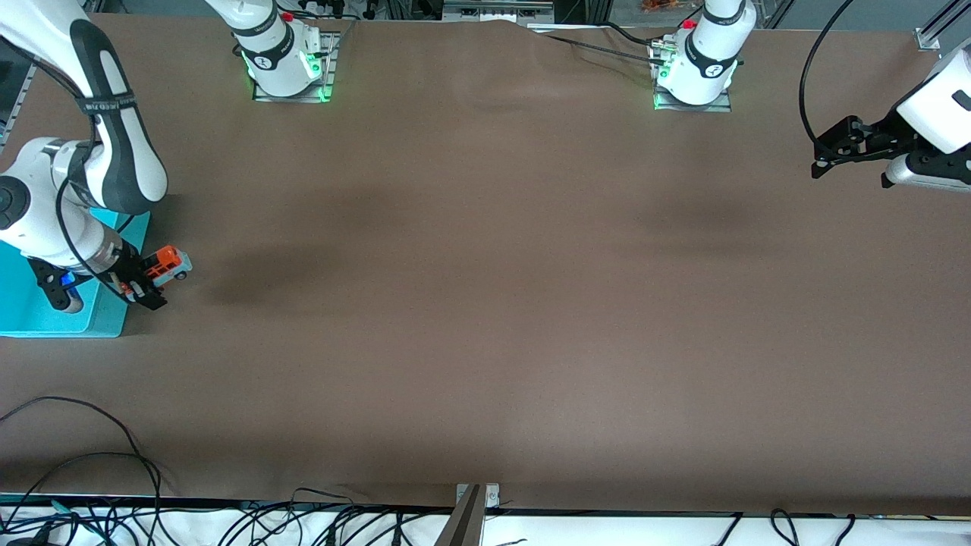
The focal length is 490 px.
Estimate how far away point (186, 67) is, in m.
1.29
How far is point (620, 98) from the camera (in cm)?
124.9
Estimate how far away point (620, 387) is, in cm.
102.6
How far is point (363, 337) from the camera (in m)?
1.06
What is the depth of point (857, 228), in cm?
114.5
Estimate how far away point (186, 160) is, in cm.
120.3
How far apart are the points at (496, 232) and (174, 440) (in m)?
0.79
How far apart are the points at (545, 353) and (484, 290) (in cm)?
19.2
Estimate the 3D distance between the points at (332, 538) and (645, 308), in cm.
77.2
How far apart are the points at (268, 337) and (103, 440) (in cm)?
37.2
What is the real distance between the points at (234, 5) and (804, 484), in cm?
149.6
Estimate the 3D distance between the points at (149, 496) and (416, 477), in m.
0.52
